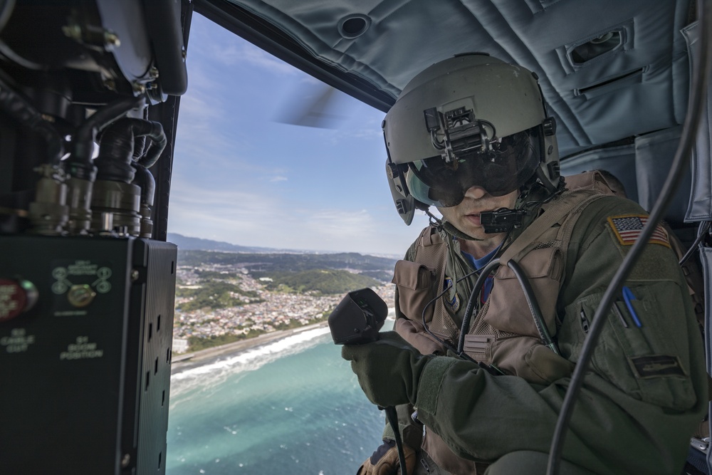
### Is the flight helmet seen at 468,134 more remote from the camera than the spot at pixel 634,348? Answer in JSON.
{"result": true}

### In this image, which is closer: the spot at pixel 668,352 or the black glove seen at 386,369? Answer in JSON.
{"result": "spot at pixel 668,352"}

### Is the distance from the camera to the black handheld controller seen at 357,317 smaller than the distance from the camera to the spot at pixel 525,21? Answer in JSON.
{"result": true}

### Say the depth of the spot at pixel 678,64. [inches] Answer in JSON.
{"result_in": 31.5}

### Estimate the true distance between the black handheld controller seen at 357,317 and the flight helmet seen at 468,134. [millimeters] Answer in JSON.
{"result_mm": 302}

